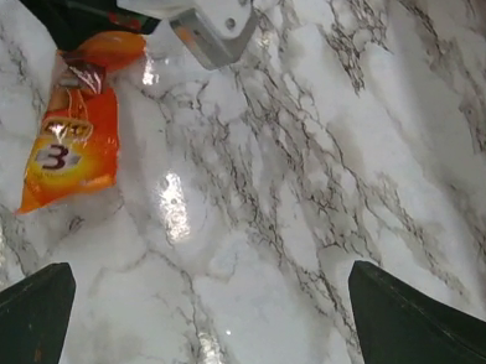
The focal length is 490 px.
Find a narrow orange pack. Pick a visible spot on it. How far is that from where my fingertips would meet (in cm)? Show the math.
Where the fingertips would meet: at (209, 275), depth ≈ 14.9 cm
Narrow orange pack: at (72, 159), depth ≈ 32.1 cm
Forward = object depth - fingertip depth = 32.1 - 14.9 = 17.2 cm
Right of the fingertips ≈ -9.7 cm
Down from the fingertips ≈ -5.4 cm
Total distance = √(forward² + right² + down²) = √(17.2² + (-9.7)² + (-5.4)²) = 20.5 cm
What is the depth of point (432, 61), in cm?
45.1
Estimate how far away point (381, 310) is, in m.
0.119
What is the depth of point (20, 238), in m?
0.355
